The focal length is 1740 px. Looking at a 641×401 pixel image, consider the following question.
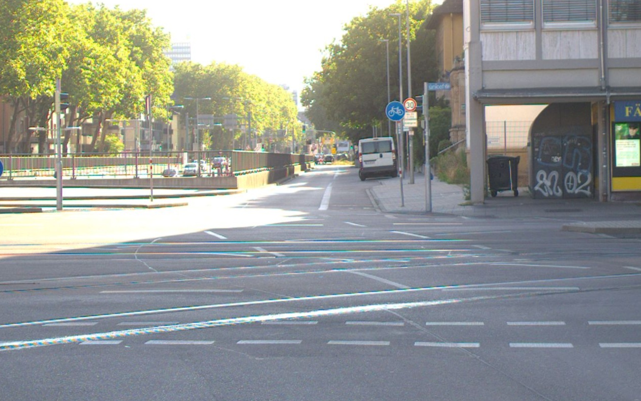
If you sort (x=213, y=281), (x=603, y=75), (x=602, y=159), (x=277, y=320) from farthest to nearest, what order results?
(x=602, y=159) → (x=603, y=75) → (x=213, y=281) → (x=277, y=320)

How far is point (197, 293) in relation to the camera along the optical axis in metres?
18.7

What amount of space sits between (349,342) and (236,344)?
0.90 metres

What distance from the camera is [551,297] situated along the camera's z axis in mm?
17646

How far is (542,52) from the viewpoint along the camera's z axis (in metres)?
49.4

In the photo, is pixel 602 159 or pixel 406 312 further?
pixel 602 159

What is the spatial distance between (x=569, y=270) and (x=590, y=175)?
31.6 m

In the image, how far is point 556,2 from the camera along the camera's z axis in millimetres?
49276

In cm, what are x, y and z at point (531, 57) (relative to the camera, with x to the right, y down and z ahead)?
(603, -403, 4946)

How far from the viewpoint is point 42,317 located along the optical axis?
16117mm

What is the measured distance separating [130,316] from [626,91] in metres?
33.0

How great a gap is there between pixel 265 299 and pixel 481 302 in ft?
7.43

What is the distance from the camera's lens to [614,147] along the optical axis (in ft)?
162

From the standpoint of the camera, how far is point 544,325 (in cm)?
1490

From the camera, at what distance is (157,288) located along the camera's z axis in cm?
1960

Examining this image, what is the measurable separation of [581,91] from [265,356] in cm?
3564

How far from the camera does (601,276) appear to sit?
67.2 ft

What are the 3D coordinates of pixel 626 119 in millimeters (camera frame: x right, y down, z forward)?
(8643, -2278, 49133)

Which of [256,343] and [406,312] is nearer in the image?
[256,343]

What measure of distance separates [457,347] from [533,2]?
36.8 metres

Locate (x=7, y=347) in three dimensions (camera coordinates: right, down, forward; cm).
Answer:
(-245, 114, 1367)

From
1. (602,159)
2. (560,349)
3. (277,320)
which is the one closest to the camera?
(560,349)

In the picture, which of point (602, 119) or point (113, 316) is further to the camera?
point (602, 119)
